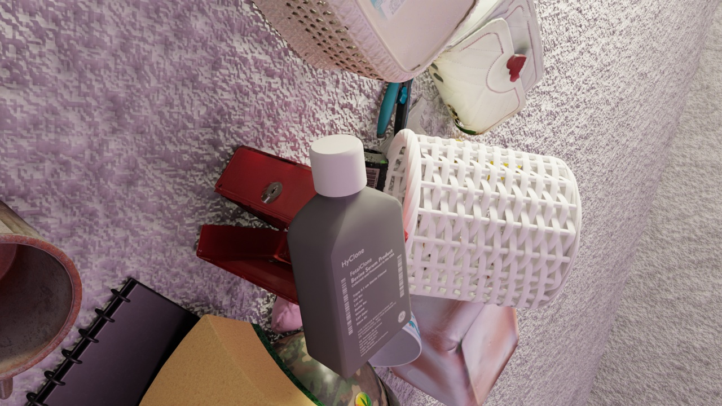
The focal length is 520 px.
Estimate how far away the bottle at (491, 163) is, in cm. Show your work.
Endpoints: (454, 139), (522, 169)
Real span ≈ 10.8 cm
Span in pixels = sqrt((522 - 454)^2 + (169 - 139)^2) = 74 px
Distance = focal length * real span / span in pixels = 520 * 10.8 / 74 = 75.9 cm
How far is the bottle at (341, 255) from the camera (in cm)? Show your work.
Endpoints: (328, 135), (352, 374)
Real span ≈ 17.8 cm
Span in pixels = sqrt((352 - 328)^2 + (374 - 135)^2) = 240 px
Distance = focal length * real span / span in pixels = 520 * 17.8 / 240 = 38.6 cm
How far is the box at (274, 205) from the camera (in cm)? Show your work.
Endpoints: (284, 157), (245, 280)
Real span ≈ 12.2 cm
Span in pixels = sqrt((284 - 245)^2 + (280 - 157)^2) = 129 px
Distance = focal length * real span / span in pixels = 520 * 12.2 / 129 = 49.2 cm
